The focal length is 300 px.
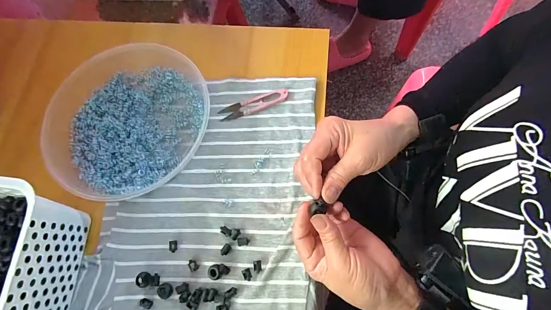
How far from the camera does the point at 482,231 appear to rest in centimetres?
26.5

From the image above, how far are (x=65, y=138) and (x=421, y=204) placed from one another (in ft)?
1.67

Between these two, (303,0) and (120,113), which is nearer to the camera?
(120,113)

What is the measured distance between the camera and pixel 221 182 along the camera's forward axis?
405 millimetres

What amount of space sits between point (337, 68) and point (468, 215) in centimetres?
85.2

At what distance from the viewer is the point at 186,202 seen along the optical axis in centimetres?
40.0

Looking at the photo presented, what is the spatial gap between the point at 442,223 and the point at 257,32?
0.38 meters

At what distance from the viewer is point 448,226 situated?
349 millimetres

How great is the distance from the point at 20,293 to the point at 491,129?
46.5 cm

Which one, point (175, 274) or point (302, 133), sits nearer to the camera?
point (175, 274)

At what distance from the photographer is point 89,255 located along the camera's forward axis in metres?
0.38

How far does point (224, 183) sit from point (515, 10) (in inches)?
54.08

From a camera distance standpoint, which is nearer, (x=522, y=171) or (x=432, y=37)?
(x=522, y=171)

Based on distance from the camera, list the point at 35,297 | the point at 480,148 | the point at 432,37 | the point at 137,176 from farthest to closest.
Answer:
the point at 432,37
the point at 137,176
the point at 35,297
the point at 480,148

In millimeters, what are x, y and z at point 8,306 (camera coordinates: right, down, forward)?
(-246, 140, 279)

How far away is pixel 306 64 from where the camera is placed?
490 mm

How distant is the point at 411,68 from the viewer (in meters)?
1.06

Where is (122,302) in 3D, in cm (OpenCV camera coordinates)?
(-18.5, 17.8, 36.4)

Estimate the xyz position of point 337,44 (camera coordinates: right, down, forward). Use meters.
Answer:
(0.207, -0.369, 1.006)

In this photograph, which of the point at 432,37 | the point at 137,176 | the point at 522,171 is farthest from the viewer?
the point at 432,37

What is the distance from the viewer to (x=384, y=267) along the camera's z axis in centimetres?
30.3

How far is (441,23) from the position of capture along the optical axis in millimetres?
1115

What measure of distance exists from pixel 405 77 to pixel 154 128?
916 millimetres
